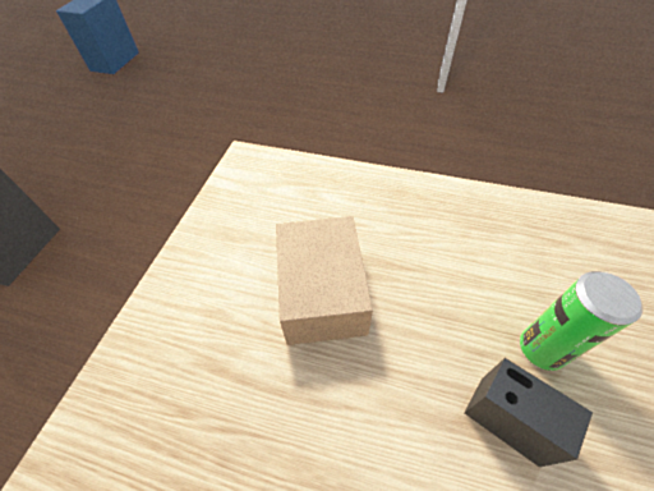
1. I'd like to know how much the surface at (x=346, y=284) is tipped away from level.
0 degrees
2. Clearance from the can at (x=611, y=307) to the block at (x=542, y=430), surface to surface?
0.048 m
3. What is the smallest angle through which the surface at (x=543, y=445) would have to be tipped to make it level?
89 degrees
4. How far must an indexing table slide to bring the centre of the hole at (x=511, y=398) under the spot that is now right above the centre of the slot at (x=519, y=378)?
0.022 m
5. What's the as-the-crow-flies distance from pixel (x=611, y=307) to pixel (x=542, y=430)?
0.121 m
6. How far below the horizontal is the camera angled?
54 degrees
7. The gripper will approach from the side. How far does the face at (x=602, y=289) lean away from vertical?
90 degrees
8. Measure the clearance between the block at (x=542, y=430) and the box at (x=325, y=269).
0.129 m
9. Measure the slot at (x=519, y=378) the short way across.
0.010 m
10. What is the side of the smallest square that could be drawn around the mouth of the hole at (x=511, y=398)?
0.011 m
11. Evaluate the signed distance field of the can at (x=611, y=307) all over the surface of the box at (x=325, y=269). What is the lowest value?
0.177 m
